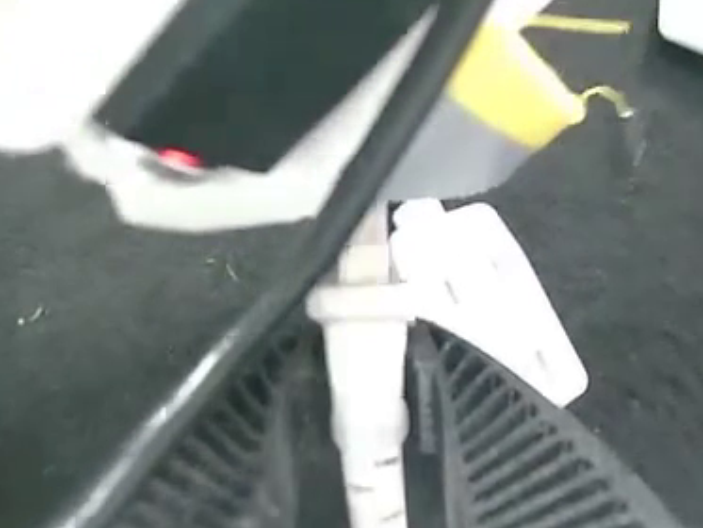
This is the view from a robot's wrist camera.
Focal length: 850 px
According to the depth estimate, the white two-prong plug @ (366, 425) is 0.116 m from the camera.
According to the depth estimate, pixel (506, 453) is 0.099 m from the camera.
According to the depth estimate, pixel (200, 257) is 0.196 m from the camera.
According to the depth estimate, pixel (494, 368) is 0.114 m from the camera.
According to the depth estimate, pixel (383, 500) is 0.117 m from the camera.
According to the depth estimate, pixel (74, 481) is 0.176 m from the camera.
